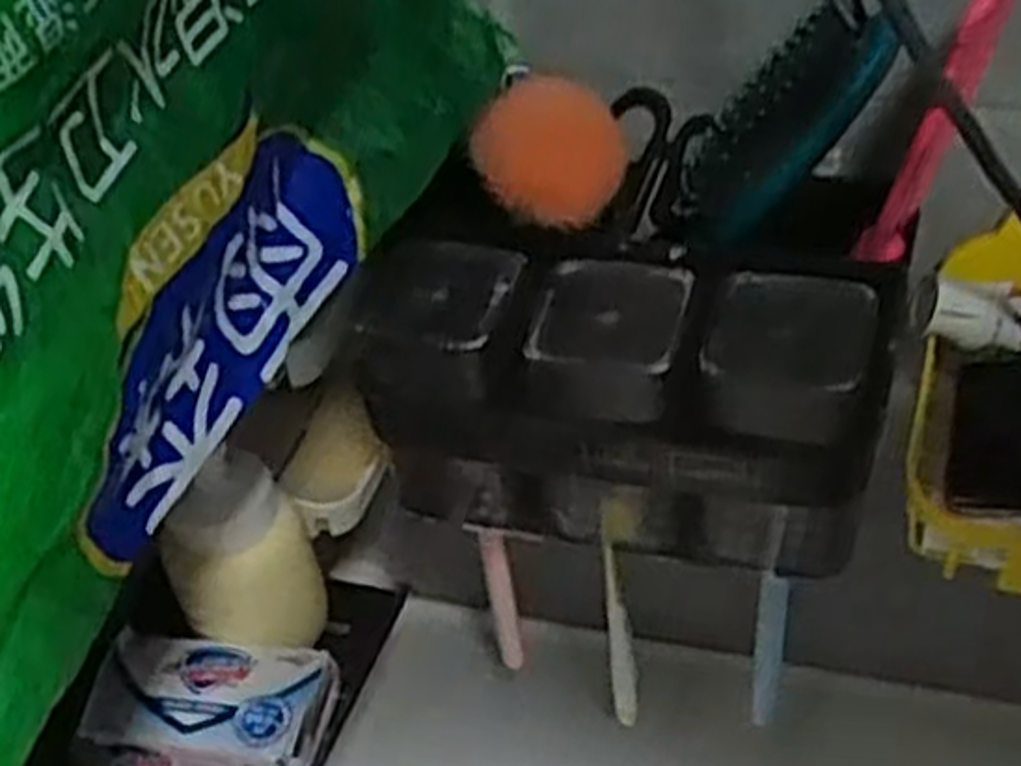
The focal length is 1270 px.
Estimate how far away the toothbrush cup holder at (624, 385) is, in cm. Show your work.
Opposite edges: (344, 356), (890, 393)
Real span ≈ 23.1 cm
Apparent span = √((890 - 344)² + (393 - 356)²) = 547 px
Depth = focal length × real span / apparent span = 1270 × 23.1 / 547 = 53.6 cm
